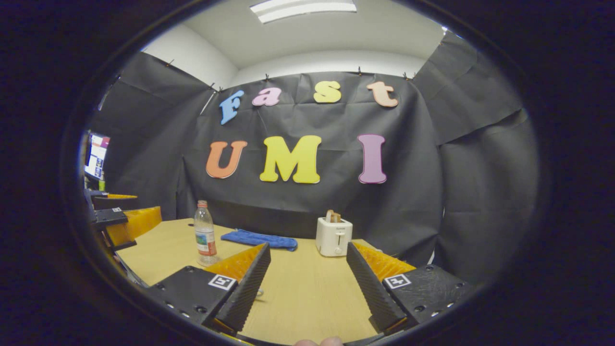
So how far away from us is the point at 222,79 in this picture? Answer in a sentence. The depth is 1.40 meters.
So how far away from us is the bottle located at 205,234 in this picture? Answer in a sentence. The depth is 0.34 meters.
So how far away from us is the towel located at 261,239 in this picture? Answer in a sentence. The depth is 0.65 meters.
